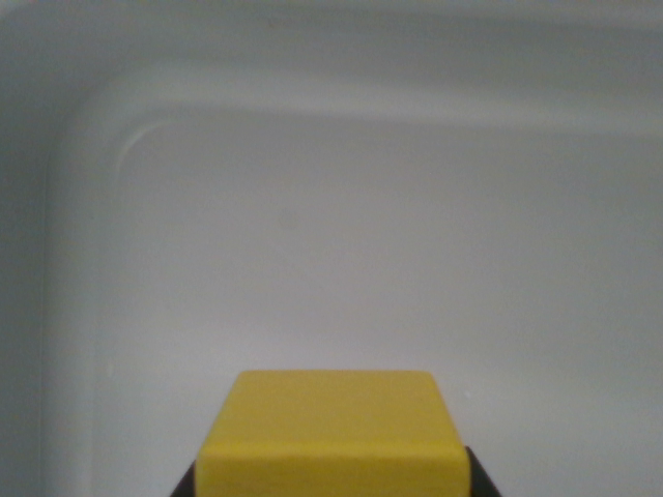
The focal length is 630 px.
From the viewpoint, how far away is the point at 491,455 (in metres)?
0.425

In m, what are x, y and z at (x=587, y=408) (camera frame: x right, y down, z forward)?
(0.166, 0.101, 0.420)

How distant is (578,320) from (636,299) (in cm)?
3.9

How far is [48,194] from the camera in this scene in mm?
401

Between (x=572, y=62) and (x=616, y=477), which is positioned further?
(x=616, y=477)

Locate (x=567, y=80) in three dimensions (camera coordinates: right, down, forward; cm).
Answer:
(14.1, -10.7, 39.1)

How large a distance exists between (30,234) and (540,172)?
320 mm

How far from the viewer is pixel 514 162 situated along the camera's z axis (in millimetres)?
399

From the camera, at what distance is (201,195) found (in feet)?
1.330

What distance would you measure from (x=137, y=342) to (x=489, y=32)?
0.297m

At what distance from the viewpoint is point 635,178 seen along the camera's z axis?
0.400 m

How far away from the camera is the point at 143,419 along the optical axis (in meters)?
0.426

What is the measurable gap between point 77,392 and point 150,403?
4.8 cm

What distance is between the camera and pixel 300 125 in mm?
398

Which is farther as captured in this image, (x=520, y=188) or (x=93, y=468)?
(x=93, y=468)

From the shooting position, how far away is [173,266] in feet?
1.352

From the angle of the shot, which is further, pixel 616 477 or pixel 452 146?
pixel 616 477

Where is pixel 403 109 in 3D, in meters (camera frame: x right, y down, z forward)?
(0.042, -0.091, 0.395)

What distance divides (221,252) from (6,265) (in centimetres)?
12.8

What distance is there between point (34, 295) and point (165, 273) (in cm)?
8.0

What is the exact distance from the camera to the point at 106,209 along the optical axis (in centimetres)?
40.7
